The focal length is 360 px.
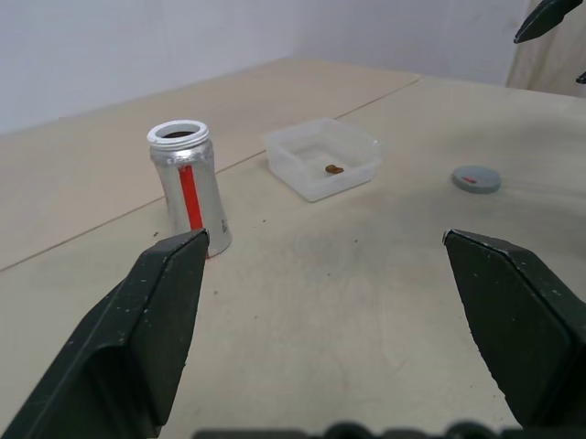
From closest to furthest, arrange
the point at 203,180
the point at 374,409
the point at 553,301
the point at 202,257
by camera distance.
the point at 553,301 → the point at 202,257 → the point at 374,409 → the point at 203,180

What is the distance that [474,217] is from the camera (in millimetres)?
326

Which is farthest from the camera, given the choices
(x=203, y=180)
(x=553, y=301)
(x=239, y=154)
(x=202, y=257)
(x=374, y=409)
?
(x=239, y=154)

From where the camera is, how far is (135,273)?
7.0 centimetres

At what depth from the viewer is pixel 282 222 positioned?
33.5 centimetres

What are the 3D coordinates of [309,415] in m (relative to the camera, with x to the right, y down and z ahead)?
(0.009, 0.104, 0.191)

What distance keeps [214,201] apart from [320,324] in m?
0.13

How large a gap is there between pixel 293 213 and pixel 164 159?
13.5 centimetres

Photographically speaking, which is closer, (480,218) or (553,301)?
(553,301)

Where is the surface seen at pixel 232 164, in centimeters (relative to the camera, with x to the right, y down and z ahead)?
(-7.3, -6.8, 43.3)

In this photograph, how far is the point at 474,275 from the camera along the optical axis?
0.291ft

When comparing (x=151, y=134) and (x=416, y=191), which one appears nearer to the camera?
(x=151, y=134)

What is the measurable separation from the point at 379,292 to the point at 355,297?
18 mm

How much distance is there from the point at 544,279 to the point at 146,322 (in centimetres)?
7.6

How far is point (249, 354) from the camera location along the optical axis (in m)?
0.23

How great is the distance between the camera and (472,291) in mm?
90

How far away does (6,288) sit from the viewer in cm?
27.8

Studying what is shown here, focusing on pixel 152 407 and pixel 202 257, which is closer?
pixel 152 407

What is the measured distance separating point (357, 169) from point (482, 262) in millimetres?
298

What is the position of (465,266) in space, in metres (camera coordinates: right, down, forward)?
(0.045, 0.012, 0.093)

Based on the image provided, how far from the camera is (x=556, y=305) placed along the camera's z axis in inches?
2.51

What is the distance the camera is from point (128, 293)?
6.6 cm

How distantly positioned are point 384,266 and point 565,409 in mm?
218
